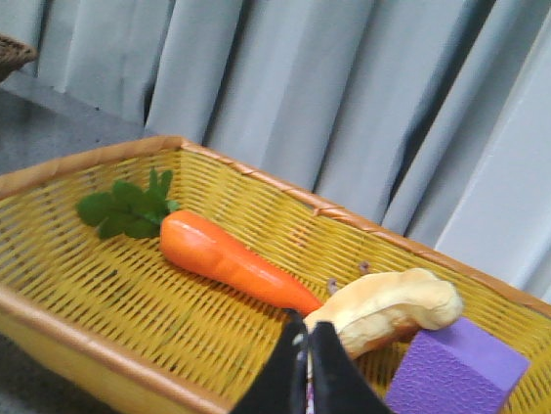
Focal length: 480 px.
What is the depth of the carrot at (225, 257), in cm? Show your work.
Real size ~ 12.9 cm
Opposite edges: (160, 227), (320, 301)
Apparent size = sqrt((320 - 160)**2 + (301 - 227)**2) = 176 px
Distance from the camera = focal length * real size / apparent size = 480 * 12.9 / 176 = 35.2 cm
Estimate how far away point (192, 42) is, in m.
0.588
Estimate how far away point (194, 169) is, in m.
0.444
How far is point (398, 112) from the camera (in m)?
0.607
